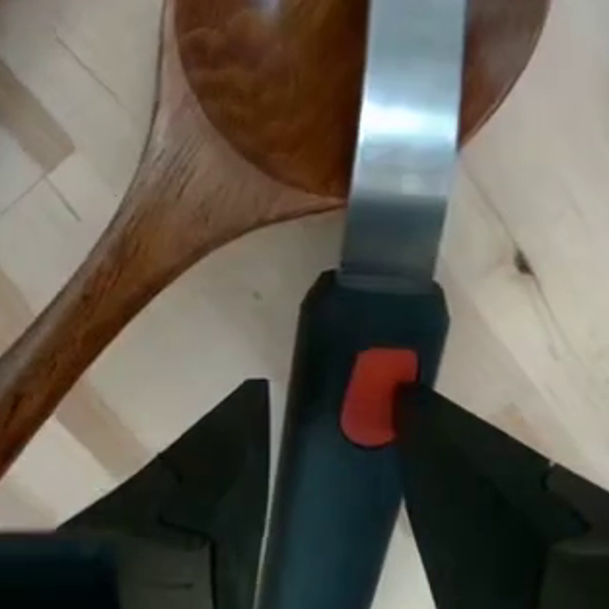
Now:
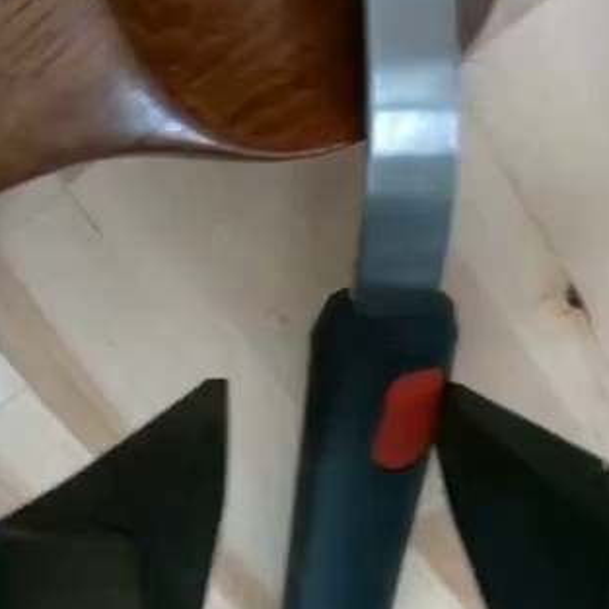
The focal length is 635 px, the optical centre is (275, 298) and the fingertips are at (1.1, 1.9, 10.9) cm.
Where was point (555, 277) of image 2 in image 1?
[505, 246]
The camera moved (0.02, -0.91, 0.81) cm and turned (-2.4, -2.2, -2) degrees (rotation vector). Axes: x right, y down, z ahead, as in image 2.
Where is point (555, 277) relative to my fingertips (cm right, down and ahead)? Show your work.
Match in image 1: (505, 246)
Lens distortion: small
Corrected for the turn = (505, 246) rotated by (2.4, 2.2, 2) degrees = (536, 227)
Disparity in y = 227 - 277 = -50 px
Pixels from centre = 227 - 298 = -71 px
Depth = (focal length * move down - pixels from centre * move ahead) / disparity = (635 * (-0.91) - (-71) * 0.81) / (-50) = (-577.85 - (-57.51)) / (-50) = -520.34 / (-50) = 10.4 cm
Right of the camera = (x - centre x) * depth / focal length = (555 - 275) * 10.4 / 635 = 4.6 cm
Down from the camera = (y - centre y) * depth / focal length = (277 - 298) * 10.4 / 635 = -0.3 cm
From the fingertips = (right, down, depth) - fingertips = (4.6, -0.3, 10.4) - (1.1, 1.9, 10.9) = (3.5, -2.2, -0.5) cm
Would closing now pinch that exact spot? no
